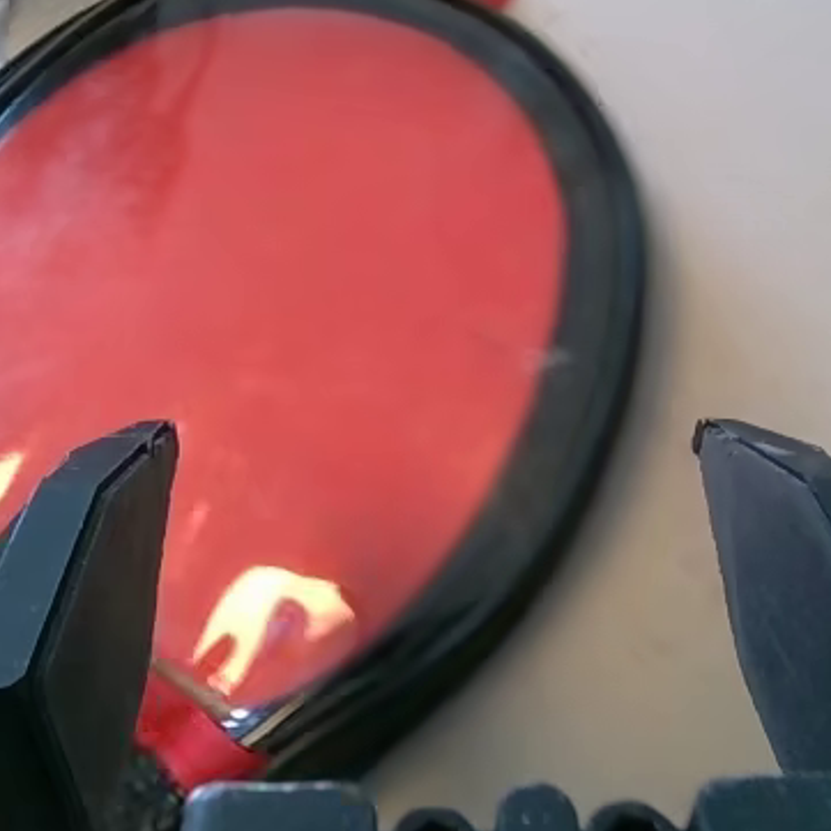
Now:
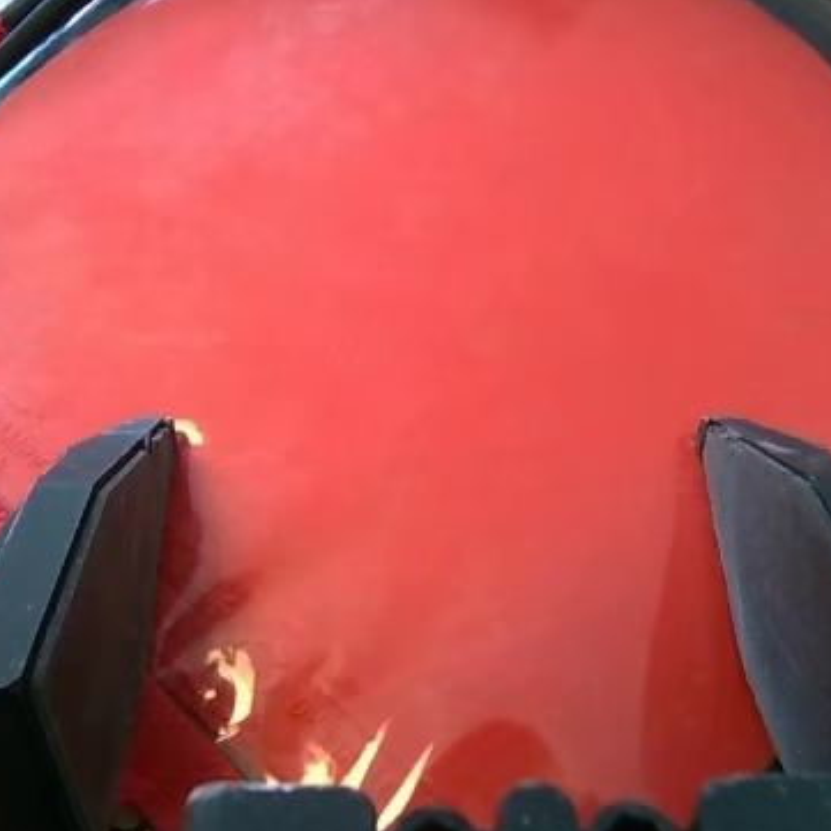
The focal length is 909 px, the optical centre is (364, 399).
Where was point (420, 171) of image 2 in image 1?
[188, 223]
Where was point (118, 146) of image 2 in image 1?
out of view
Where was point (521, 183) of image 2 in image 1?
[258, 212]
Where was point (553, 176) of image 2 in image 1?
[279, 202]
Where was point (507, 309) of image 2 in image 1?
[255, 302]
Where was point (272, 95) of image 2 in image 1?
[86, 198]
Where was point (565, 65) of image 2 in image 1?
[283, 120]
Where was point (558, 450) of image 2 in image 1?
[298, 387]
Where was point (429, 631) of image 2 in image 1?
[224, 524]
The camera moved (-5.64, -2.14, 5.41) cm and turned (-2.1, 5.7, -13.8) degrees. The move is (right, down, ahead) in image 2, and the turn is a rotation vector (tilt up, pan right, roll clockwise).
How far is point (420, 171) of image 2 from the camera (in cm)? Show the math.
Same point in image 1: (188, 223)
Lens distortion: small
With the camera's turn undone = (188, 223) rotated by (2.1, -5.7, 13.8) degrees = (144, 135)
Shift in x = 144 - 420 = -276 px
Pixels from centre = 144 - 364 = -220 px
Depth = (focal length * move right - pixels from centre * move ahead) / shift = (909 * (-5.64) - (-220) * 5.41) / (-276) = (-5126.76 - (-1190.2)) / (-276) = -3936.56 / (-276) = 14.3 cm
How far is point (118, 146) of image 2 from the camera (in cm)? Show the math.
Same point in image 1: out of view, so can't triangulate
Depth ~ 14.4 cm
